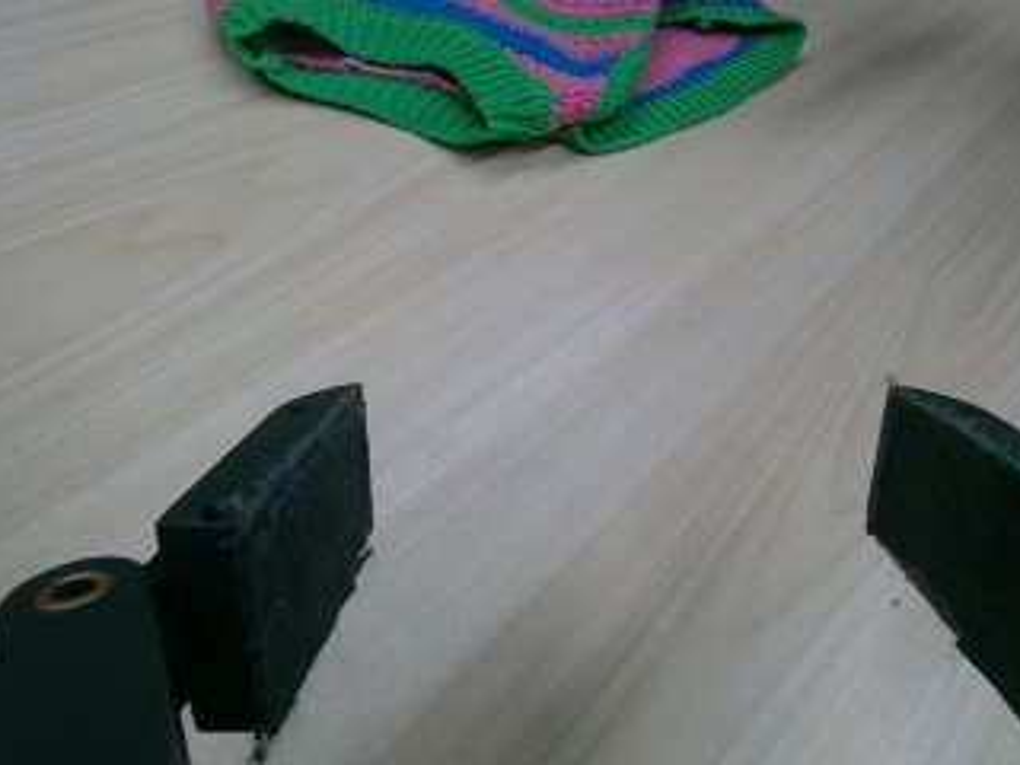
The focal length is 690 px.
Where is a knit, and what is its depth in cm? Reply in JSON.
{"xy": [588, 71], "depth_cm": 24.1}
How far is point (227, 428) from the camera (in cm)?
15.7
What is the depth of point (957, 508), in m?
0.077
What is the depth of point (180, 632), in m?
0.065
